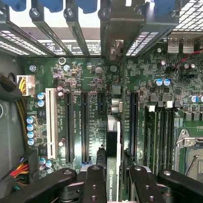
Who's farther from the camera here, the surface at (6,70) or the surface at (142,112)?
The surface at (142,112).
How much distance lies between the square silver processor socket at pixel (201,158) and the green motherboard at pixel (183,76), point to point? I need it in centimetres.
11.2 centimetres.
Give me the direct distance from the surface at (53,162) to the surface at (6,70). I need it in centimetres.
12.3 centimetres.
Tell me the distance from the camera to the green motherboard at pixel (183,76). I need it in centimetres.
20.6 centimetres.
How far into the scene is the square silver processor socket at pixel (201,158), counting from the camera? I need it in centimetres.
21.4 centimetres.
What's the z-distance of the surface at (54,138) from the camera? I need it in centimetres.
20.4 centimetres.
